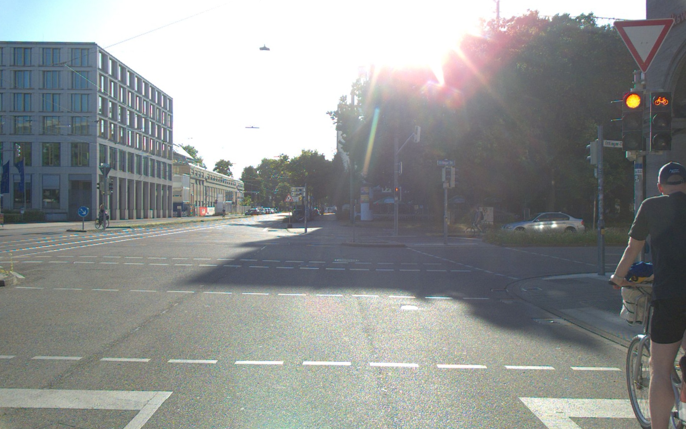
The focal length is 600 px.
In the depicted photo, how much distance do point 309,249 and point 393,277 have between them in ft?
28.1

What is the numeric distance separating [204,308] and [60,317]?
6.72 ft

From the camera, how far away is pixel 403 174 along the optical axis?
49881 mm

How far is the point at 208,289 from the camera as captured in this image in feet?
38.7

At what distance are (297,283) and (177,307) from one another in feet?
12.7

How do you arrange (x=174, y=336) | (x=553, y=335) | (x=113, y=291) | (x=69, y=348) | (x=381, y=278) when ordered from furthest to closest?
(x=381, y=278), (x=113, y=291), (x=553, y=335), (x=174, y=336), (x=69, y=348)

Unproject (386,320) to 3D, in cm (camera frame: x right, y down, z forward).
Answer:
(63, 148, 870)

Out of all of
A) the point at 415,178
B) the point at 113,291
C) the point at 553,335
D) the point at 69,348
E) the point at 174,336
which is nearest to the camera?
the point at 69,348

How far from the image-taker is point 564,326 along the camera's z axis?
8627 mm

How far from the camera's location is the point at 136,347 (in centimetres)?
682

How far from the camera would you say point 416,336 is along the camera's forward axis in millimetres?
7652

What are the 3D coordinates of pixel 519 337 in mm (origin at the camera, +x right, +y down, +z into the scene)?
(2285, 1515, 7722)

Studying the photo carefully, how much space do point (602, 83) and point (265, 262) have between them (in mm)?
35720

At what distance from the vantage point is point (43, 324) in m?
7.97

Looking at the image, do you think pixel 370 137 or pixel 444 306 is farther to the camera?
pixel 370 137

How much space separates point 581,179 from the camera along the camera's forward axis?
136 feet

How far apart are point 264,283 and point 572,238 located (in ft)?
54.0

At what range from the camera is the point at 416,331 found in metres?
8.04

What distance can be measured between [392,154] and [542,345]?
38.6 metres

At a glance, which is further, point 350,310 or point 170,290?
point 170,290

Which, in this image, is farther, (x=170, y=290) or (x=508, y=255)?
(x=508, y=255)

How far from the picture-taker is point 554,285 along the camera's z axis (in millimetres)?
12673

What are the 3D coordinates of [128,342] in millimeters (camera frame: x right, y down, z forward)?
(-2492, 1417, 6977)
